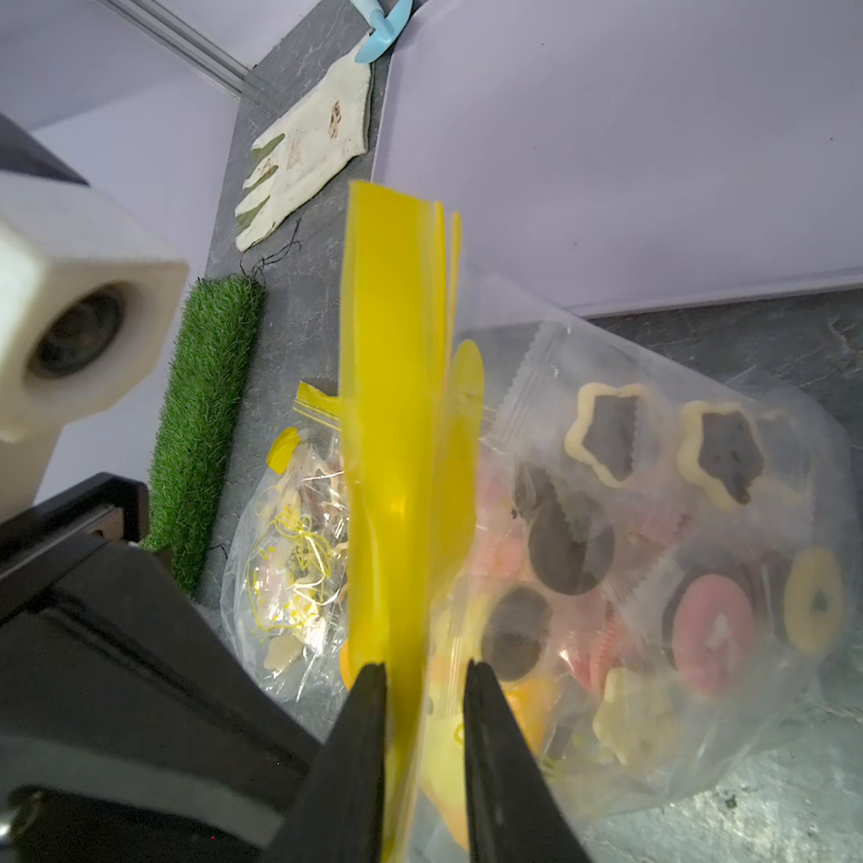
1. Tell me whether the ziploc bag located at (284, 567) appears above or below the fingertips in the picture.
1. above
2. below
1.
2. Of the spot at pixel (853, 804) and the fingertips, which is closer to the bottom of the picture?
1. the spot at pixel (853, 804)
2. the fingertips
1.
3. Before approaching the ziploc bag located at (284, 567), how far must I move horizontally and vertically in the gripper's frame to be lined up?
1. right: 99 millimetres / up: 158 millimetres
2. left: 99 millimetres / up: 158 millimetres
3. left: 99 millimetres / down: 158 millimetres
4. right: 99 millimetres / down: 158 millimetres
3.
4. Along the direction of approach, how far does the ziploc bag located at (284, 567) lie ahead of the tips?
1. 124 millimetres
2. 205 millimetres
2.
